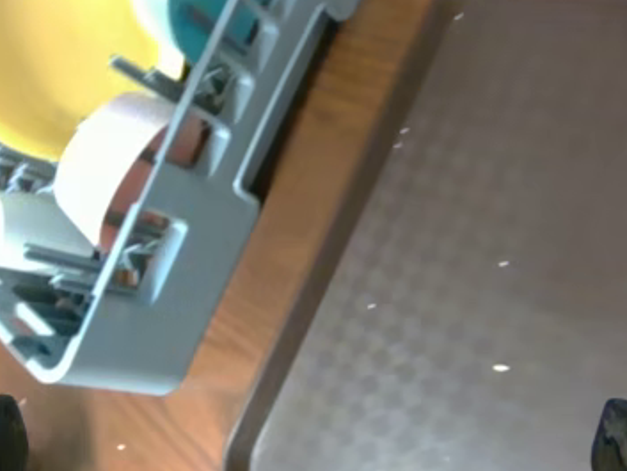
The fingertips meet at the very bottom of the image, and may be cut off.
Query: how far do I still have to push forward to be even with the yellow plate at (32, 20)
Use centimetres. Format: JSON
Result: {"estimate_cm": 39.0}
Query: Work out how far left or right the yellow plate is from the claw. Use centimetres. Format: JSON Count right as positive.
Result: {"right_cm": -20.7}
Query: In the wrist cam view, is the yellow plate up or down from where the gripper points, and by how much, in centimetres? Format: JSON Count down as positive.
Result: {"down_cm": -4.1}
